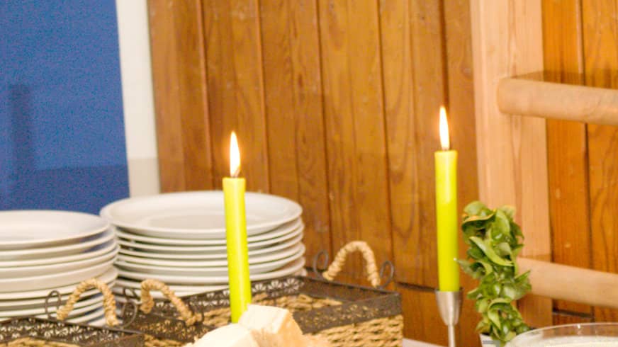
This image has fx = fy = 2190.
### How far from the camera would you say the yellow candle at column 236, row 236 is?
roughly 2.48 meters

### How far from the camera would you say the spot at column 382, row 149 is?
roughly 3.37 meters

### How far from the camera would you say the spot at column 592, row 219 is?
roughly 3.02 meters

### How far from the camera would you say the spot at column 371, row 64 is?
roughly 3.35 meters

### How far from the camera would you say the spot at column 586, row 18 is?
roughly 2.93 meters

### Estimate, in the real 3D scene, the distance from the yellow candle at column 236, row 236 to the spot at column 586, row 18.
roughly 0.68 meters

